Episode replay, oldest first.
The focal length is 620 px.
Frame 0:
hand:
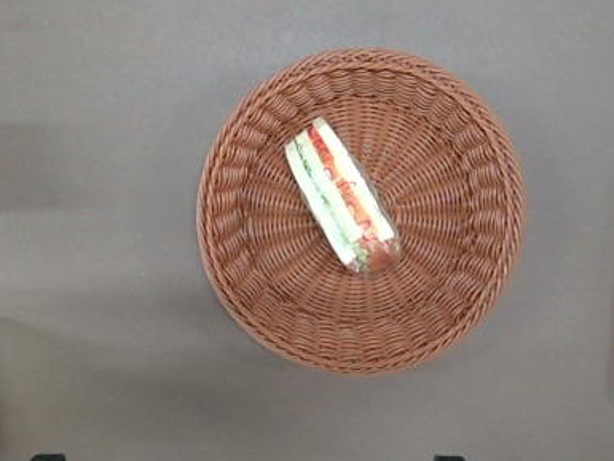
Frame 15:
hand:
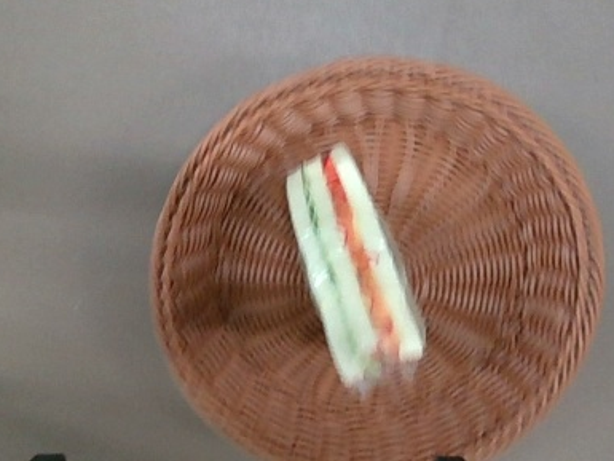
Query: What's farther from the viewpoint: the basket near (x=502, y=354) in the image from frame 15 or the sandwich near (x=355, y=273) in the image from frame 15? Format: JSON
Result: {"result": "basket"}
